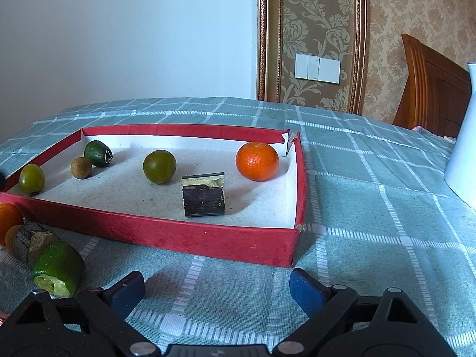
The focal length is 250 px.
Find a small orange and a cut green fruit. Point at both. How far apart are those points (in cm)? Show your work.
Small orange: pixel (257, 161), depth ≈ 24.1 cm
Cut green fruit: pixel (60, 269), depth ≈ 13.4 cm
Difference across the image ≈ 16.4 cm
Depth difference = 24.1 - 13.4 = 10.7 cm
Total distance = √(difference across the image² + depth difference²) = √(16.4² + 10.7²) = 19.6 cm
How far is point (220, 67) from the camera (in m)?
0.79
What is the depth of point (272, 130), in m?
0.29
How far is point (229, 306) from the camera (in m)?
0.15
